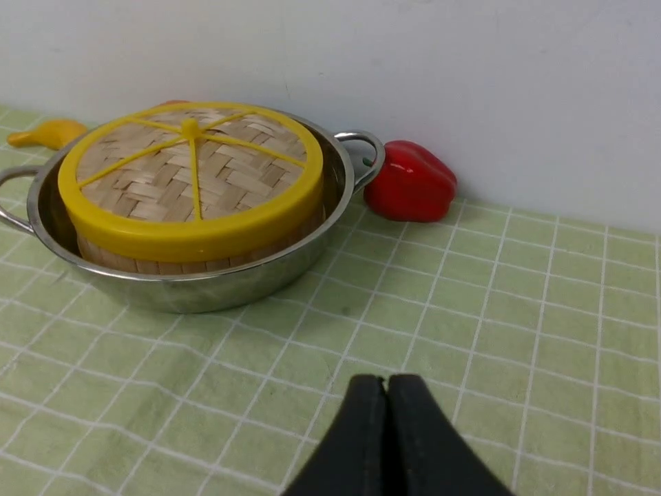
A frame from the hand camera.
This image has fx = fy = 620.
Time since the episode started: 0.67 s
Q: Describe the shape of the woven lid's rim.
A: The rim of the woven lid is round.
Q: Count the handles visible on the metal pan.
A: Two handles
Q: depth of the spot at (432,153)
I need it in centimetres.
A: 63.8
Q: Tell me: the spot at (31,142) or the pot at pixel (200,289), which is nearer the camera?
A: pot at pixel (200,289)
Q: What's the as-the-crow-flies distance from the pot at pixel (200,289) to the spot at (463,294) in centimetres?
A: 22.3
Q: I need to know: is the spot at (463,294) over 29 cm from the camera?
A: yes
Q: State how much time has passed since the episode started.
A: 0.67 s
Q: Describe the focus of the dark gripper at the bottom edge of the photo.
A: Blurry and out of focus
